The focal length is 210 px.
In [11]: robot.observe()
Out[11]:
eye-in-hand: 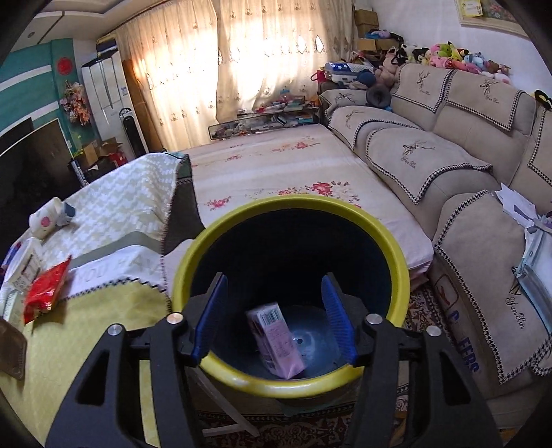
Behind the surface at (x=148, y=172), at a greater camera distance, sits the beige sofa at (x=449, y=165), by 1.0 ft.
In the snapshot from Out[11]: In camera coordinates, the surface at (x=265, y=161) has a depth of 5.1 ft.
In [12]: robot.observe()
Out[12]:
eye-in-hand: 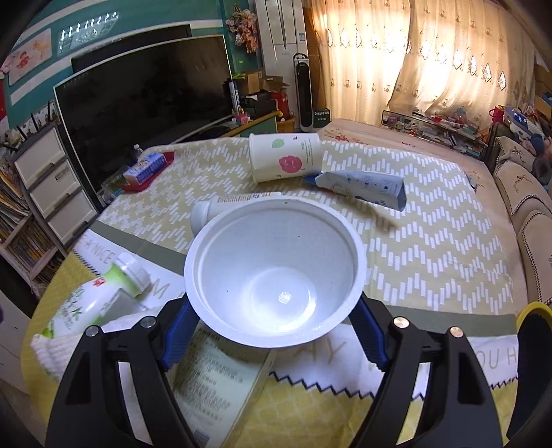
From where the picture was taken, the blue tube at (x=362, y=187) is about 0.7 ft away.
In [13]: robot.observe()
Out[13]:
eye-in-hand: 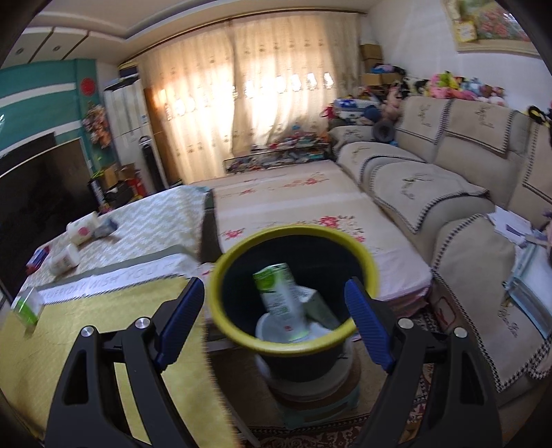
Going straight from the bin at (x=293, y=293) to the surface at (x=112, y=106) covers 9.4 ft.
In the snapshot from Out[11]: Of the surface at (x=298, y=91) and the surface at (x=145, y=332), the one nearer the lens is the surface at (x=145, y=332).
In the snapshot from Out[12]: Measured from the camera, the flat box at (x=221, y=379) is 0.3 ft away.
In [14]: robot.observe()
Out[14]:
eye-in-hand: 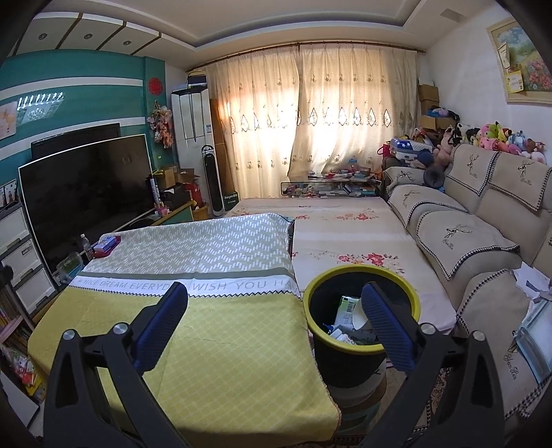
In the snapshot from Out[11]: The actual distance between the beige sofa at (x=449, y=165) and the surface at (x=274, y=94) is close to 7.5 ft.
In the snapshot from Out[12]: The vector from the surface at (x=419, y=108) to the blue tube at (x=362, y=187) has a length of 8.5 ft.
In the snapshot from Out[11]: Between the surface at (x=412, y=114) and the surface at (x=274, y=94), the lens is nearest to the surface at (x=412, y=114).
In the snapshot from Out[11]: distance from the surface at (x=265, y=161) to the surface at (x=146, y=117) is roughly 6.3 ft
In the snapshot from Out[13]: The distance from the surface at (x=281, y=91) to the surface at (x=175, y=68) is 4.9 ft.
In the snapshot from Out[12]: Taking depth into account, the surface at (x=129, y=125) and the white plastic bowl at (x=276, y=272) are 5.1 ft apart.
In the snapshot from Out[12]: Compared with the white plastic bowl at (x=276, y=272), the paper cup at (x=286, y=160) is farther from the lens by 0.3 ft.
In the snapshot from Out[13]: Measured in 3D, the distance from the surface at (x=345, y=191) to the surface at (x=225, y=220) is 3.1 ft.
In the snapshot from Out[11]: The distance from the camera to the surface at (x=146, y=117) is 6.9 ft.
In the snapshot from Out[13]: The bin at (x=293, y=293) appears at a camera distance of 1.1 ft.
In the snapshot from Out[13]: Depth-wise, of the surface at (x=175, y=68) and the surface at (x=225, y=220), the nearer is the surface at (x=225, y=220).
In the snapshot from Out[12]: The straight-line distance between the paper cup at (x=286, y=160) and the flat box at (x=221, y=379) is 0.7 ft.
